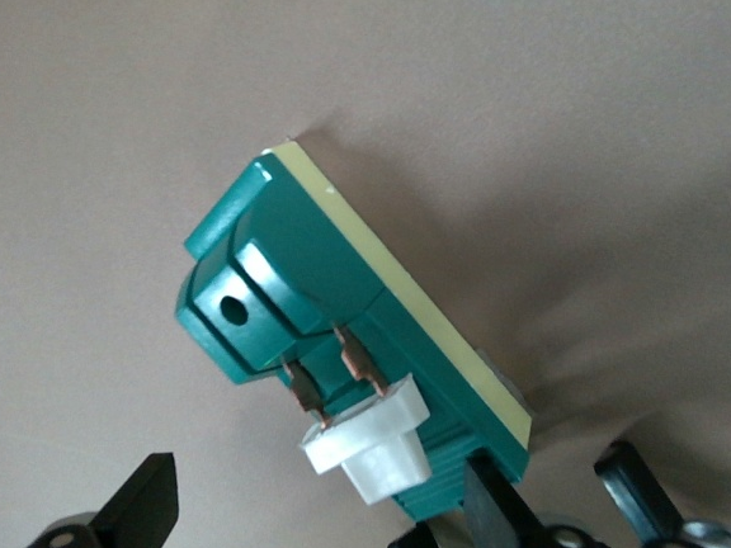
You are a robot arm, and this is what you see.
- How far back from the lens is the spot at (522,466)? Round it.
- roughly 14 centimeters
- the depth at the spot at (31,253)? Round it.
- roughly 22 centimeters
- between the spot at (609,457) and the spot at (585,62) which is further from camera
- the spot at (609,457)
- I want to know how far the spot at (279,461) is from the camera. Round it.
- roughly 22 centimeters
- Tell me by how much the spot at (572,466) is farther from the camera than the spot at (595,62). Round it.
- roughly 4 centimeters
